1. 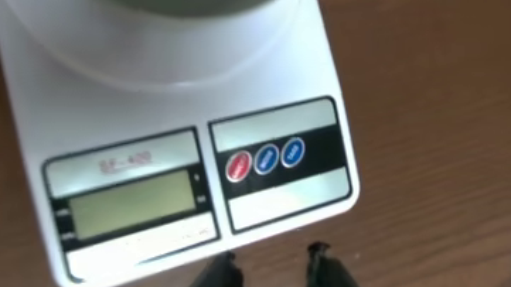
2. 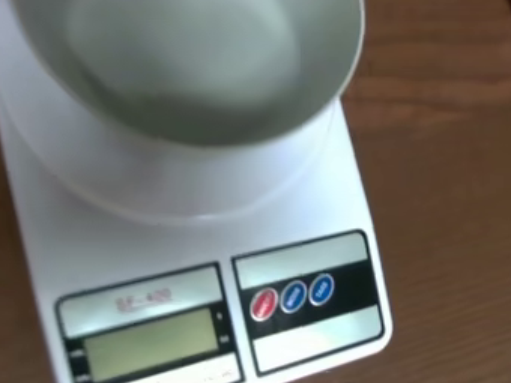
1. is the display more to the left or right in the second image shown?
Left
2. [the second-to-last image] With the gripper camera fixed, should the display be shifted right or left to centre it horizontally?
Right
